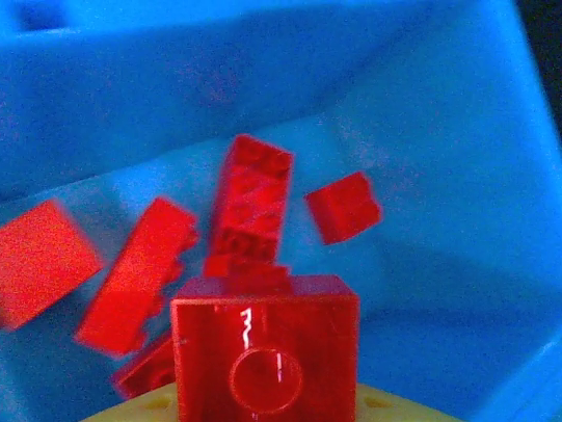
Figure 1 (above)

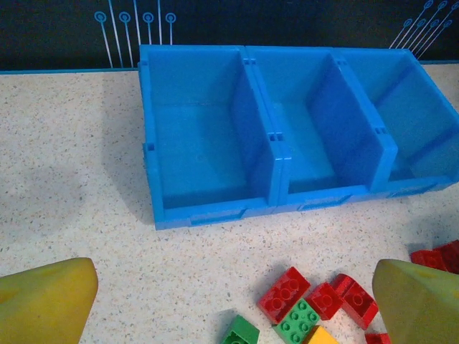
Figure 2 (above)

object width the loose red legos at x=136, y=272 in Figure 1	2.1 centimetres
